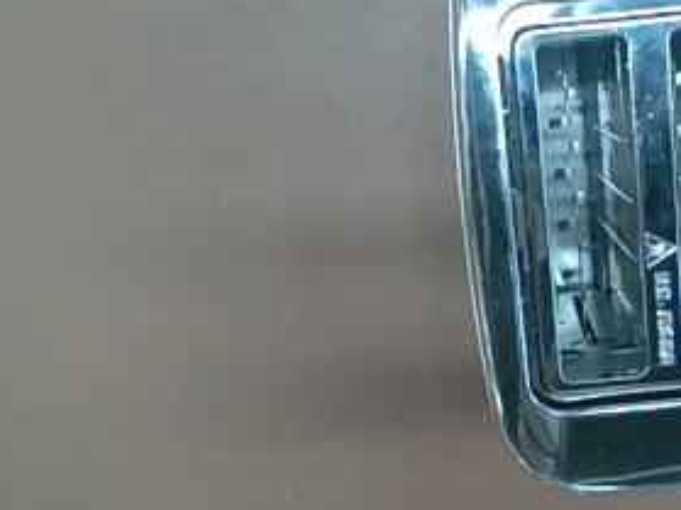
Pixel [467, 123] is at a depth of 37 centimeters.
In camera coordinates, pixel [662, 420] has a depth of 38 centimeters.
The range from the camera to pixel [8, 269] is 61 centimeters.
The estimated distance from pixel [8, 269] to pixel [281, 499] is 22 centimeters.
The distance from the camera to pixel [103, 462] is 63 centimeters.
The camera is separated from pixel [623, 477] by 39 centimeters.
